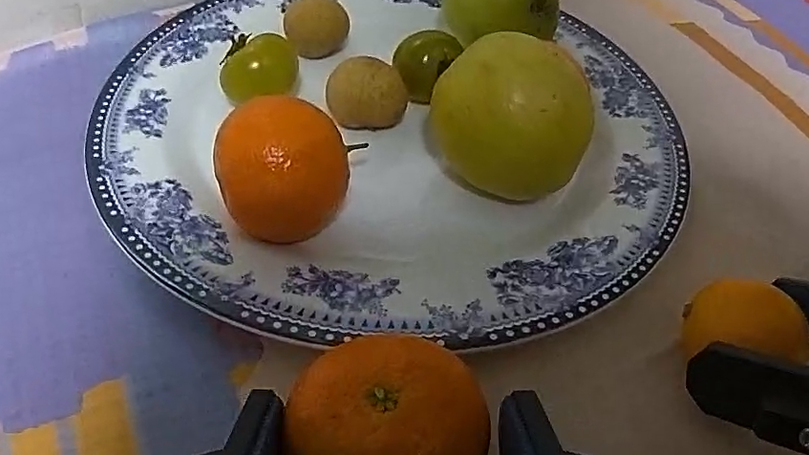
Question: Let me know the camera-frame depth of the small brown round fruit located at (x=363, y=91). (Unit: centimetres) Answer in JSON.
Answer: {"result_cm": 19.3}

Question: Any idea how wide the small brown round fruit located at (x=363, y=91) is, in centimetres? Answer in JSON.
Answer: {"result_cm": 2.8}

